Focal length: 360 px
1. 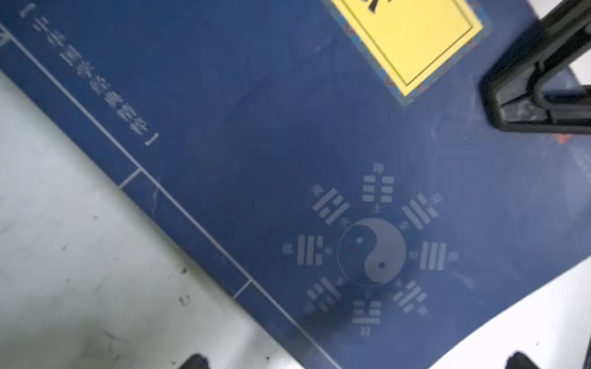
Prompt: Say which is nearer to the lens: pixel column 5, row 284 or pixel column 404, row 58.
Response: pixel column 404, row 58

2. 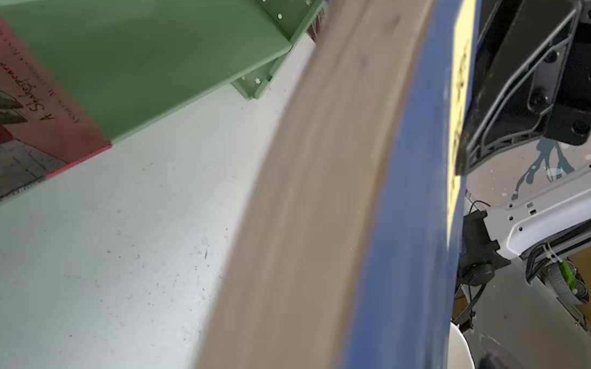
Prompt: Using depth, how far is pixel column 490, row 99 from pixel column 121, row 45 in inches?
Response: 12.9 inches

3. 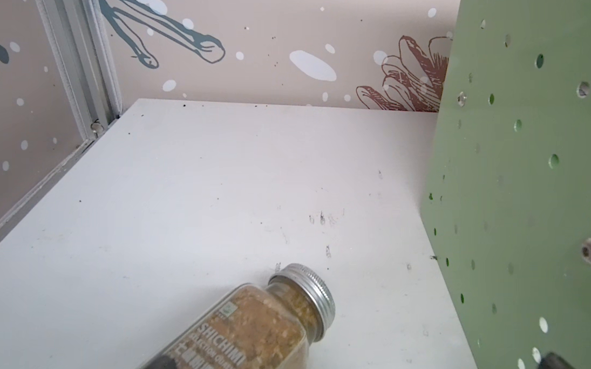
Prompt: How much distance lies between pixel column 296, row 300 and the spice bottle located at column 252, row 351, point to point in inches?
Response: 1.4 inches

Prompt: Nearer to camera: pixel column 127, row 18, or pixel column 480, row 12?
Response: pixel column 480, row 12

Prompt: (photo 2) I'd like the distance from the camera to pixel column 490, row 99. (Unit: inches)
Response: 5.0 inches

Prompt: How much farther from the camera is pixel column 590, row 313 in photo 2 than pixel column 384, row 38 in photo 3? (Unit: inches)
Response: 14.7 inches

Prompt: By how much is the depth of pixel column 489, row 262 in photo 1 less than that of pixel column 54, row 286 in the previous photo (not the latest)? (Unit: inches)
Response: 9.2 inches

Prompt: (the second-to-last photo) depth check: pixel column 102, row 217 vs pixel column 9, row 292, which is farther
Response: pixel column 102, row 217

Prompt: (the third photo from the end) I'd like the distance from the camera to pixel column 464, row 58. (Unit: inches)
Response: 4.0 inches

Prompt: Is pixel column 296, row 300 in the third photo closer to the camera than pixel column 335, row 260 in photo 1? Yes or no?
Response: no

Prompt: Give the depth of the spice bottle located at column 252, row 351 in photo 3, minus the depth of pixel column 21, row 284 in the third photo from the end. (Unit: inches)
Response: 1.9 inches

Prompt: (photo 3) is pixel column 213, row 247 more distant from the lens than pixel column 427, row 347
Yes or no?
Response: yes

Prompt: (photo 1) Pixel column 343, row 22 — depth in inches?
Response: 4.1 inches

